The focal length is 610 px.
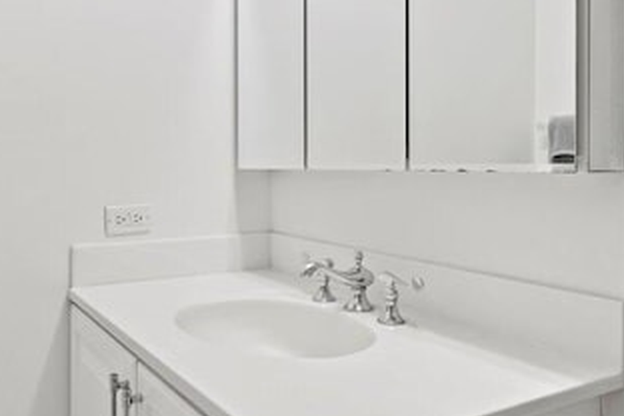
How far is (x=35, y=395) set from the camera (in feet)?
4.99

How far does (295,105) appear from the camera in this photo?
62.5 inches

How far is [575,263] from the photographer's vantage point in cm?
113

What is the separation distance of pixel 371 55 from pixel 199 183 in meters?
0.66

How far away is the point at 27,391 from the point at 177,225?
22.7 inches

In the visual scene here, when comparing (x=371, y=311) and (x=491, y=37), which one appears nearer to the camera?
(x=491, y=37)

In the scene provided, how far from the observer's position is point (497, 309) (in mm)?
1251

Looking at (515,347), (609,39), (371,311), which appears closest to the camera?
(609,39)

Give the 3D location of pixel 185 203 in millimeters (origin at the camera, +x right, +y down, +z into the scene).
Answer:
(-372, -16, 1733)

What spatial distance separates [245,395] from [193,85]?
1.06 m

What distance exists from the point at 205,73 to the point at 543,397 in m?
1.22

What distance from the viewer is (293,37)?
5.19 ft

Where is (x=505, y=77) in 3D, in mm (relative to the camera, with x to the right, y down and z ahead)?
(327, -229, 1091)

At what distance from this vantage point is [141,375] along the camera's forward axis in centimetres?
114

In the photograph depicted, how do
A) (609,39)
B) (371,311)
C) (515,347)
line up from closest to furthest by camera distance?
(609,39) < (515,347) < (371,311)

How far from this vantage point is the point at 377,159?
4.42 feet

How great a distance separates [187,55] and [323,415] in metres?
1.18

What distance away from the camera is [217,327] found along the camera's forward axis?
4.89 ft

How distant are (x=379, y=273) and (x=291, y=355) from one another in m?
0.29

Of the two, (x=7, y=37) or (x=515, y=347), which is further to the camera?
(x=7, y=37)

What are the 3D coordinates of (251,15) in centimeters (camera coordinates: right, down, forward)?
(-18, -56, 172)

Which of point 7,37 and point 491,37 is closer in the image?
point 491,37

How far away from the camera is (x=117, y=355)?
1.25 m
